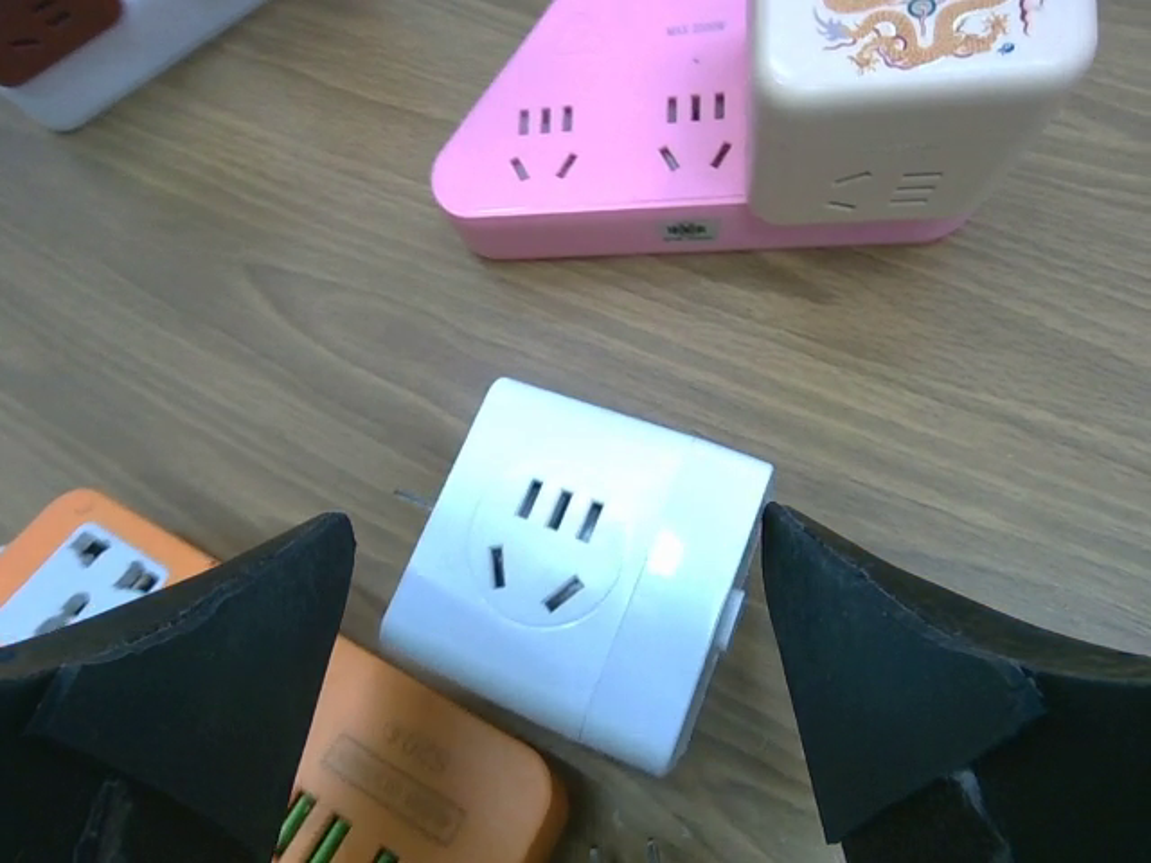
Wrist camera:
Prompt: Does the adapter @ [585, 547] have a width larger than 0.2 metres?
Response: no

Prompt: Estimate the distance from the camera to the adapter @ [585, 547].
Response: Maybe 0.139 metres.

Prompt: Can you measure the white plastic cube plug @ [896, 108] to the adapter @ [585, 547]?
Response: approx 0.098 metres

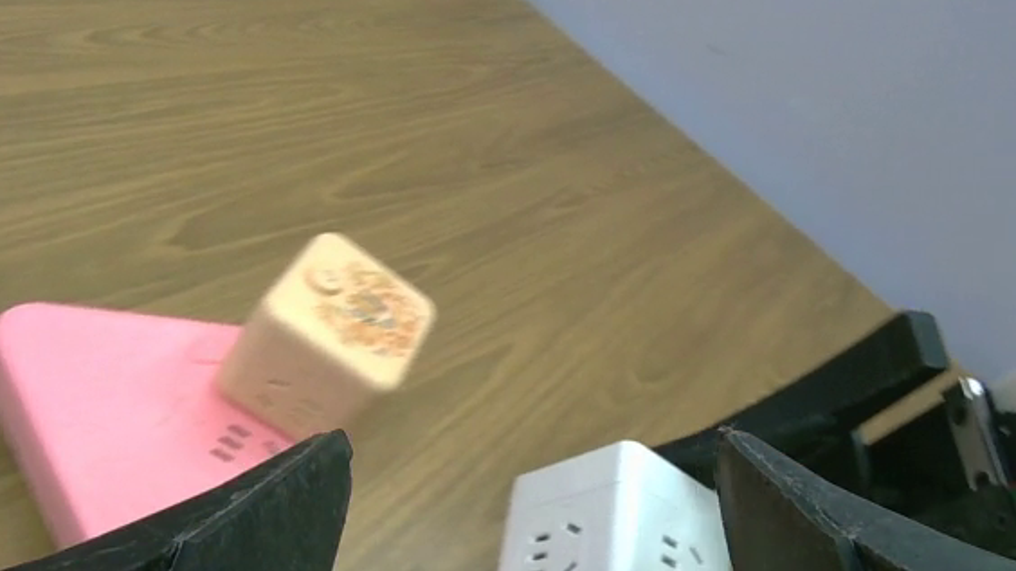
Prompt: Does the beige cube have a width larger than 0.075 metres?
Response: no

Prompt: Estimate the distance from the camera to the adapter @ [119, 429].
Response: Maybe 0.243 metres.

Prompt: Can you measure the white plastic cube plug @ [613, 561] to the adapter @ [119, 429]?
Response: approx 0.176 metres

